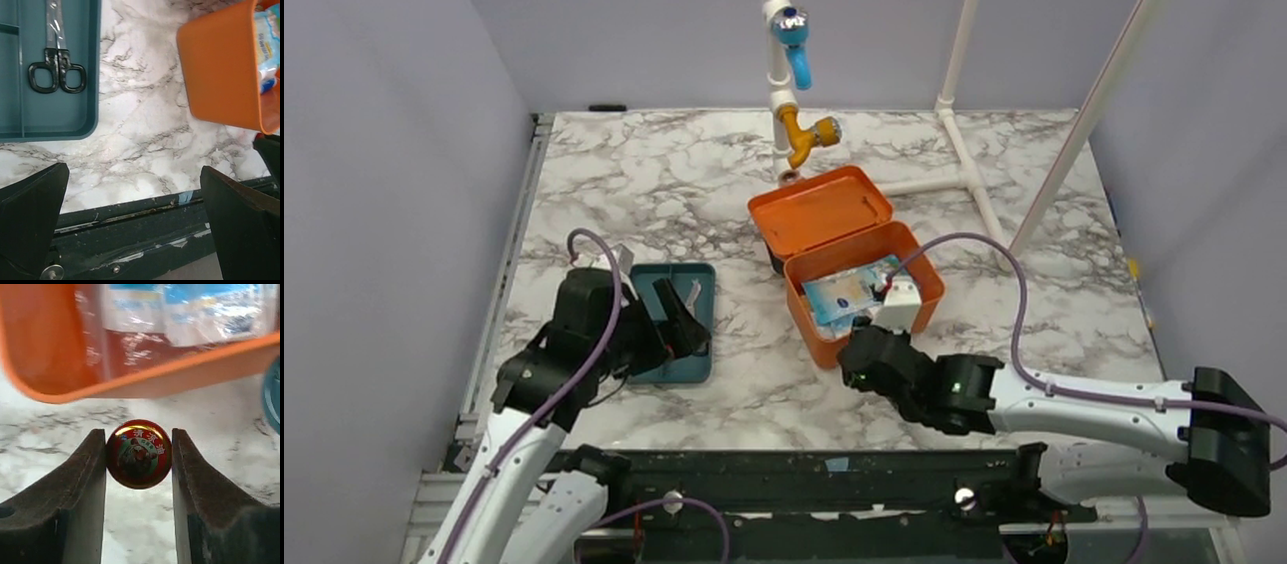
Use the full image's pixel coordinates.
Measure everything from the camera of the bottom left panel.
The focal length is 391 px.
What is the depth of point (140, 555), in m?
0.249
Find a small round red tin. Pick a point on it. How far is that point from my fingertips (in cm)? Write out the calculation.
Where the fingertips would meet: pixel (141, 439), depth ≈ 14.9 cm
Small round red tin: pixel (139, 457), depth ≈ 14.5 cm
Ahead = object depth − fingertip depth = 14.5 − 14.9 = -0.4 cm
Right of the fingertips ≈ -0.1 cm
Down from the fingertips ≈ 0.6 cm
Total distance = √(ahead² + right² + down²) = √((-0.4)² + (-0.1)² + 0.6²) = 0.7 cm
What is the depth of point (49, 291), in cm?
17.8
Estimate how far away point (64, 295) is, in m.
0.192
